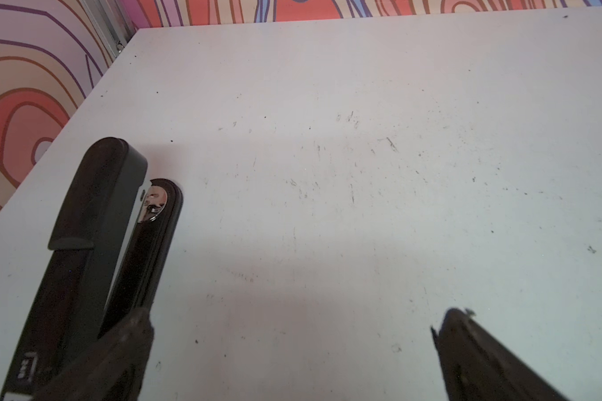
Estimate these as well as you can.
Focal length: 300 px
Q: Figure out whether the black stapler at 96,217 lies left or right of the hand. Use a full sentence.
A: The black stapler at 96,217 lies to the gripper's left.
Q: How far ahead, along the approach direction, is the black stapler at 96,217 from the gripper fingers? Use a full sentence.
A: Moving straight along its axis, the tool tip reaches the level of the black stapler at 96,217 after 6.2 centimetres.
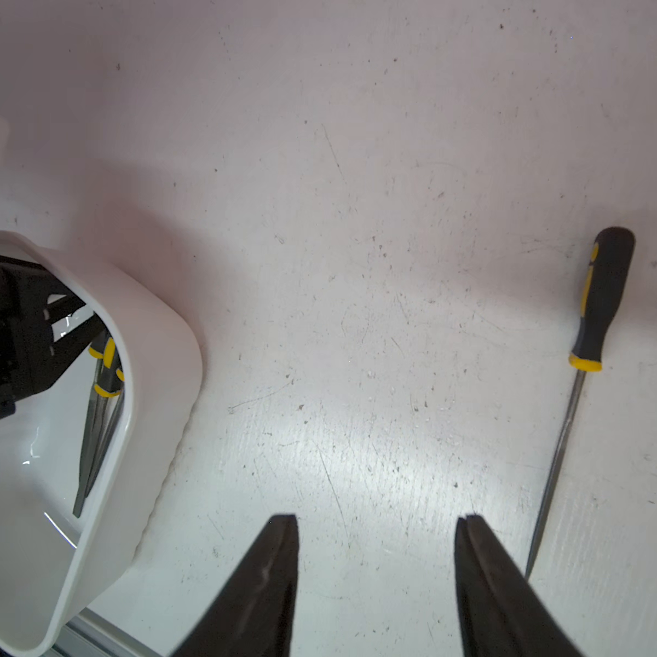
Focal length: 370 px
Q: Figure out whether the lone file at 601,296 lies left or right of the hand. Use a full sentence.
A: The lone file at 601,296 lies to the gripper's right.
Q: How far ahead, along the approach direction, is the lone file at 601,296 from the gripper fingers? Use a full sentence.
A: Moving straight along its axis, the tool tip reaches the level of the lone file at 601,296 after 9.2 centimetres.
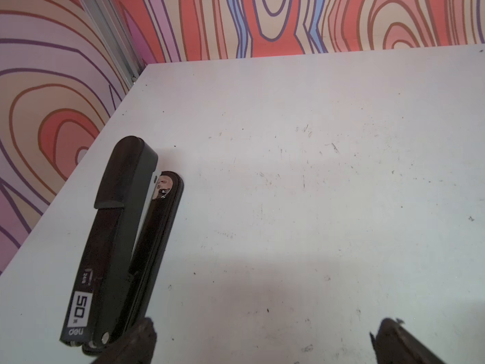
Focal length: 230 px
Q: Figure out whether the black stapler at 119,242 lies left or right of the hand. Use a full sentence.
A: The black stapler at 119,242 lies to the gripper's left.
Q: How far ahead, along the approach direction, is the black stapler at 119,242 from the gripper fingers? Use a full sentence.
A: Moving straight along its axis, the tool tip reaches the level of the black stapler at 119,242 after 7.3 centimetres.
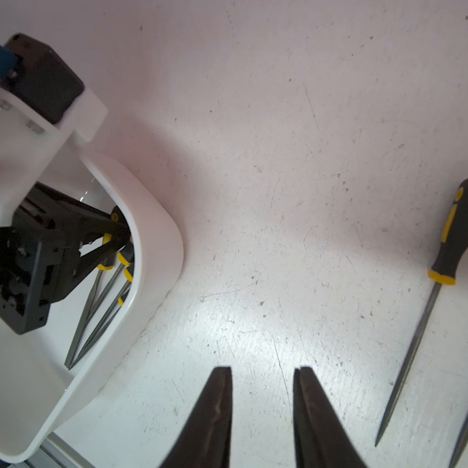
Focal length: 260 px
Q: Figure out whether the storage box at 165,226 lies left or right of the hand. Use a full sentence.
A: The storage box at 165,226 lies to the gripper's left.
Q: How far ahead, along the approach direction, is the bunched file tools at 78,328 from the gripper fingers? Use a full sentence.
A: Moving straight along its axis, the tool tip reaches the level of the bunched file tools at 78,328 after 14.2 centimetres.
